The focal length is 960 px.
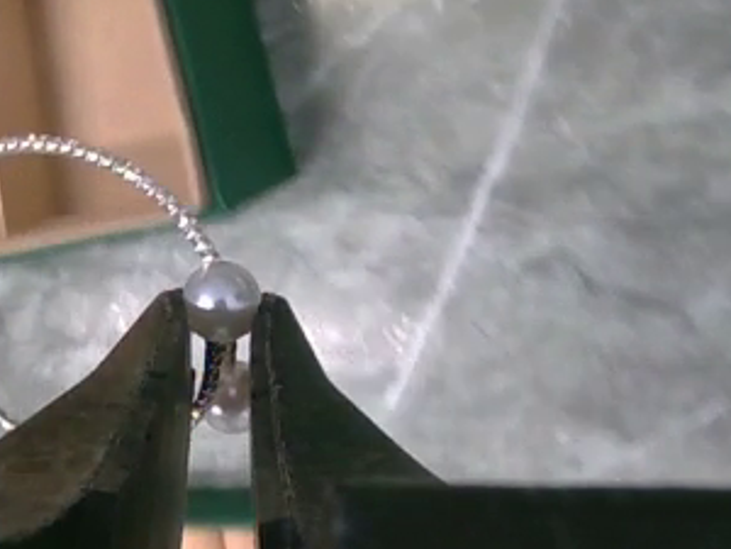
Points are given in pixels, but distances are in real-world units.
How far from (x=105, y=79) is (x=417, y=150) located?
104 millimetres

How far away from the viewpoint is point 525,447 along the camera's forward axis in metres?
0.30

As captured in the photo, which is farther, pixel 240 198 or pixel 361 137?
pixel 361 137

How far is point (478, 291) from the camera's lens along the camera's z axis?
292mm

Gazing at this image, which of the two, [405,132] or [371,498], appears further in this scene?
[405,132]

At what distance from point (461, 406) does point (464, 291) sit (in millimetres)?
37

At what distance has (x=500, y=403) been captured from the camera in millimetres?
300

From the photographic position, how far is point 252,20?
0.921 feet

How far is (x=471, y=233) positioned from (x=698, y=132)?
67 millimetres

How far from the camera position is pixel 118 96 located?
0.991 ft

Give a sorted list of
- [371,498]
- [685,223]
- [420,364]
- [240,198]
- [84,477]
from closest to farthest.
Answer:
[371,498]
[84,477]
[240,198]
[685,223]
[420,364]

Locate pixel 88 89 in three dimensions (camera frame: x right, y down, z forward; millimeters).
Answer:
(-91, -61, 304)

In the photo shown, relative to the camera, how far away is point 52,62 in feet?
0.99

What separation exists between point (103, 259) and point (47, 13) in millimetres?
84

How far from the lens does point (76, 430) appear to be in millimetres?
89

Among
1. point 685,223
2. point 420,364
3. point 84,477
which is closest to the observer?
point 84,477

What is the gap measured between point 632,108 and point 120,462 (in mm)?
217

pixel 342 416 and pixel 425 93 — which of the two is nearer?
pixel 342 416

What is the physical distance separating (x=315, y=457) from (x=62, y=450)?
0.075ft

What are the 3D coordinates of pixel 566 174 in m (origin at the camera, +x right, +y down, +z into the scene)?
(0.056, -0.029, 0.277)

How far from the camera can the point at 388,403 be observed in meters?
0.31

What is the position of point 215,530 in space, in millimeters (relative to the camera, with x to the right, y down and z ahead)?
(-50, 84, 318)

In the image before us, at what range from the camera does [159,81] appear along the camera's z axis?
0.972ft
